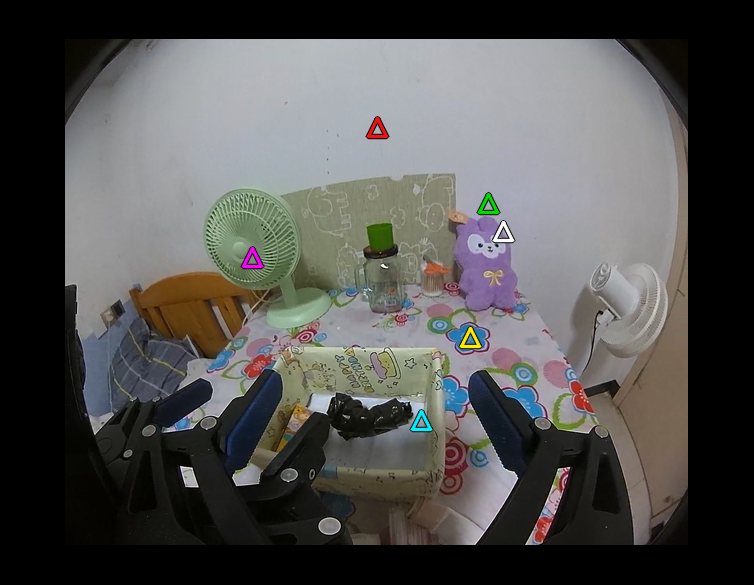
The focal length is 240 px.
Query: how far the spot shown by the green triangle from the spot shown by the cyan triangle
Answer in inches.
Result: 20.1 inches
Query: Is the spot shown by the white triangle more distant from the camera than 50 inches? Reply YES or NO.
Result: NO
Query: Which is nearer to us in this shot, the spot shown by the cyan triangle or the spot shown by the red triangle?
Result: the spot shown by the cyan triangle
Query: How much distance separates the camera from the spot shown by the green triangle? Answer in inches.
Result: 19.9 inches
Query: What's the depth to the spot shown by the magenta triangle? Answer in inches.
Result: 15.7 inches
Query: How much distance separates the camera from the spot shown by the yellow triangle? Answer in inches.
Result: 16.4 inches
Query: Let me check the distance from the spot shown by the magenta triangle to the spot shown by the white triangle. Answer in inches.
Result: 22.9 inches
